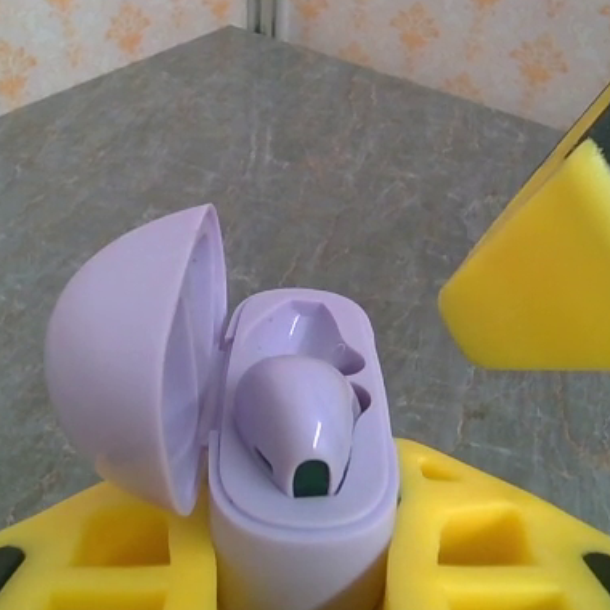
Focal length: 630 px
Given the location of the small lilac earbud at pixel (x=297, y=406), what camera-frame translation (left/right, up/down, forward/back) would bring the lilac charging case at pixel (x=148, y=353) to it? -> right: 0.014 metres, then down: 0.006 metres, then forward: 0.002 metres
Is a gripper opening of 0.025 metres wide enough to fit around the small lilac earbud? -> yep
